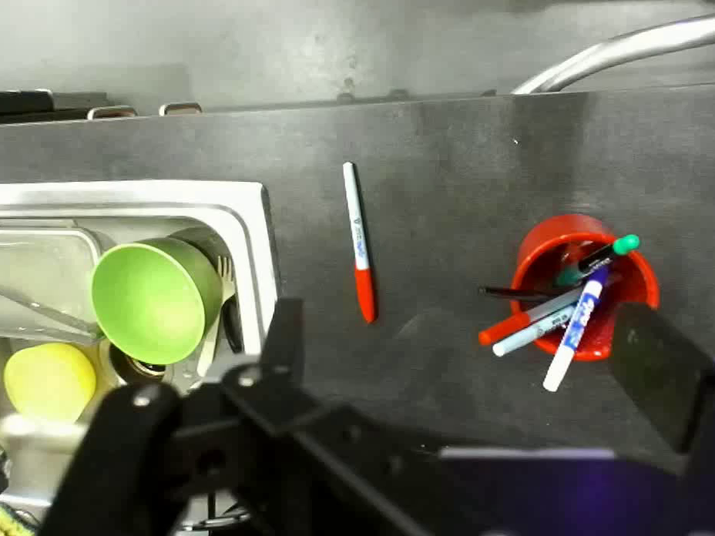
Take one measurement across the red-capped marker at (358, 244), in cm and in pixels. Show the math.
Physical span ≈ 14.3 cm
Edge pixels: (348, 161), (369, 322)
Span in pixels = √((369 − 348)² + (322 − 161)²) = 162 px
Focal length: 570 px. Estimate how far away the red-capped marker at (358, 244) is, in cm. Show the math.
Depth = focal length × physical span ÷ span in pixels = 570 × 14.3 ÷ 162 = 50.3 cm
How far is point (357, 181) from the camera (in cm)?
47.9
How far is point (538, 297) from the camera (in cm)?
40.3
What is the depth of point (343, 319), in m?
0.52
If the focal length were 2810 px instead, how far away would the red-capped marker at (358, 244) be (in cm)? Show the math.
Depth = focal length × physical span ÷ span in pixels = 2810 × 14.3 ÷ 162 = 248.0 cm
